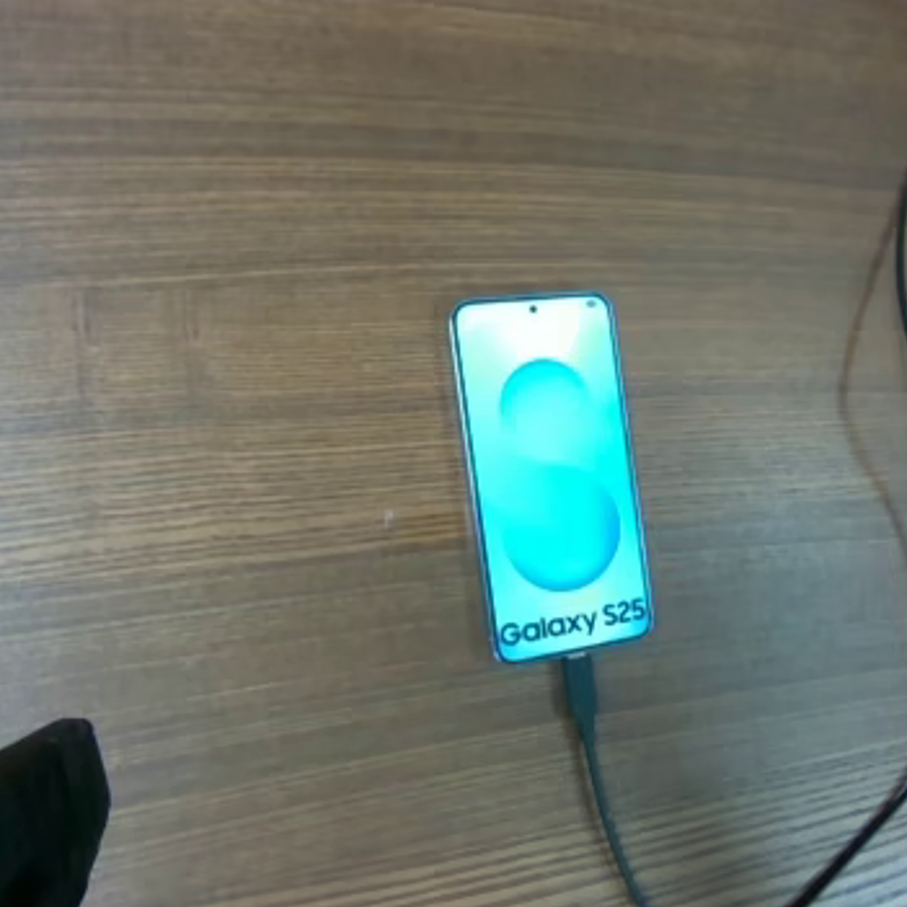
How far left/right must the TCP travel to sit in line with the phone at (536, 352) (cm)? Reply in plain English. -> The horizontal offset in the image from the tool tip to the phone is 0.7 cm to the right.
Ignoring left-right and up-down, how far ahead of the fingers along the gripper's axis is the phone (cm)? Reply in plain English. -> In the gripper's forward direction, the gap from the tips to the phone measures 25.7 cm.
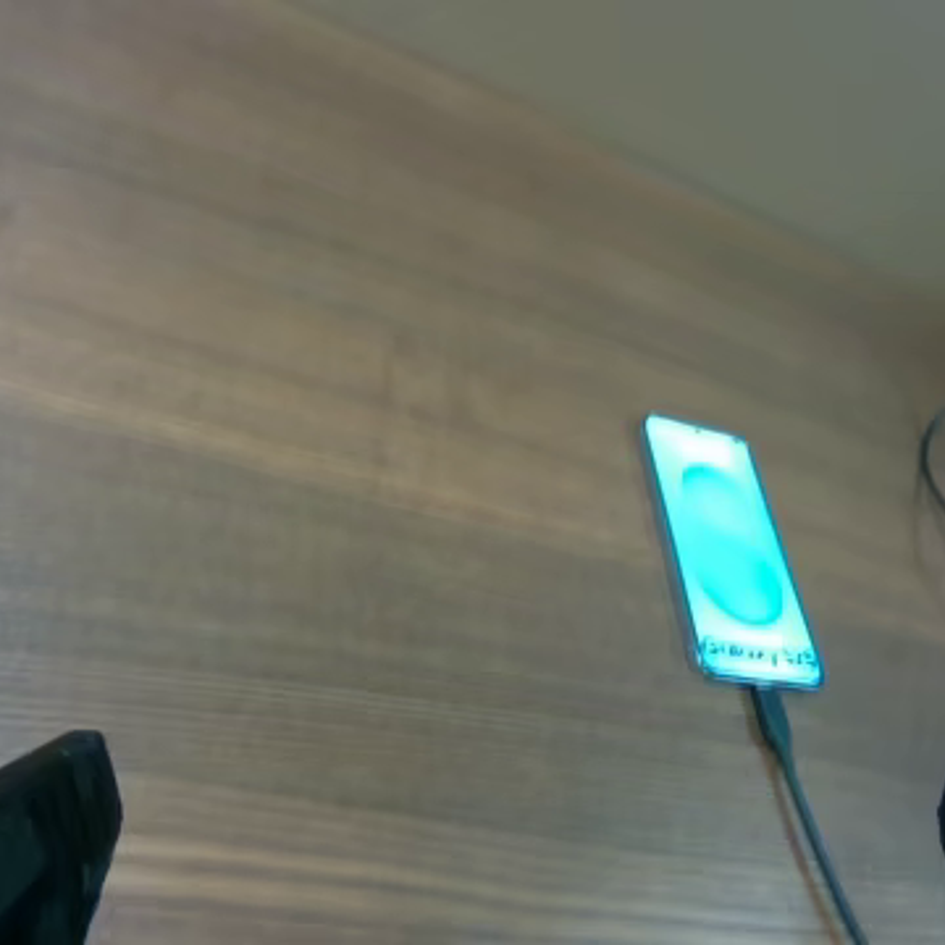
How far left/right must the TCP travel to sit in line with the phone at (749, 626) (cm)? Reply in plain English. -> The horizontal offset in the image from the tool tip to the phone is 9.7 cm to the right.
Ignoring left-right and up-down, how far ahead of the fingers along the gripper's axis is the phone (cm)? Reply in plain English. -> In the gripper's forward direction, the gap from the tips to the phone measures 24.6 cm.
